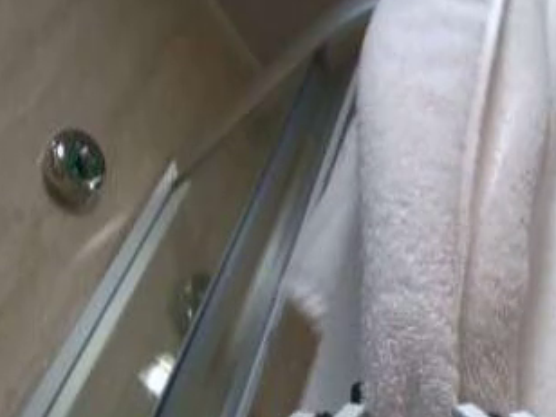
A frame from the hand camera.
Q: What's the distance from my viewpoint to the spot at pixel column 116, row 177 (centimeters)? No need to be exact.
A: 104 centimeters
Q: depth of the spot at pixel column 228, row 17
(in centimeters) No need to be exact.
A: 131 centimeters
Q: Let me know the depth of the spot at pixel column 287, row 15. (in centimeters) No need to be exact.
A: 124 centimeters
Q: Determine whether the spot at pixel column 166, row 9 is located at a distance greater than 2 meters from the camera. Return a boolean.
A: false
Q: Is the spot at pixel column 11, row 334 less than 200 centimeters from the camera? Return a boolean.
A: true
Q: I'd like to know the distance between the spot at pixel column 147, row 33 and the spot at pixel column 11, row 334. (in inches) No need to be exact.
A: 20 inches
